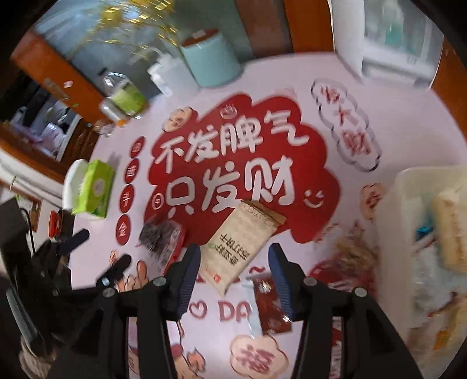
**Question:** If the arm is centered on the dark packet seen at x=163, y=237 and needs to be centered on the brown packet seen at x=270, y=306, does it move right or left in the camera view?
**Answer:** right

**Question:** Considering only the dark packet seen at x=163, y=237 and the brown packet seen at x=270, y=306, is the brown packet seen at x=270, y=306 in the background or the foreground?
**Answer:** the foreground

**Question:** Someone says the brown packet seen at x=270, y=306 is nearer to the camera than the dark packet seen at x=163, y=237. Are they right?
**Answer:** yes

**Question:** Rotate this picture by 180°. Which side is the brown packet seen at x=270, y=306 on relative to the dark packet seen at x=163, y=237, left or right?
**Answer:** left

